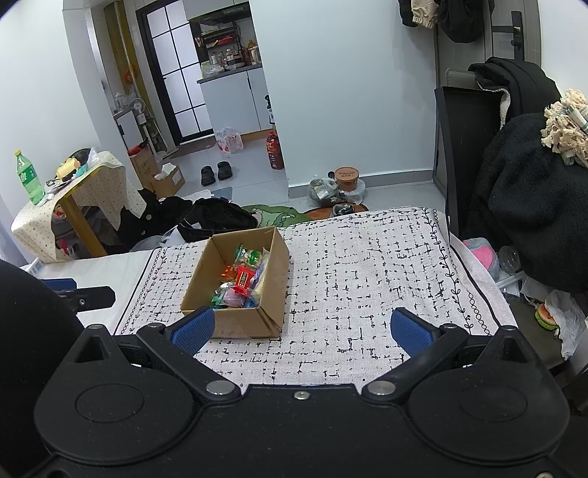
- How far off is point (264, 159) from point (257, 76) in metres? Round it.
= 0.9
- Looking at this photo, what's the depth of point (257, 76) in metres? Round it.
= 2.2
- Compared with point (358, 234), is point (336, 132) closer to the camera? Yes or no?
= no
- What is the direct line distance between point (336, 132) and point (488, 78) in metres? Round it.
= 1.1
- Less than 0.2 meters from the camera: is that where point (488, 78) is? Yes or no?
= no
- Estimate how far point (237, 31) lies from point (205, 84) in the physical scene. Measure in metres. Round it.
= 0.7
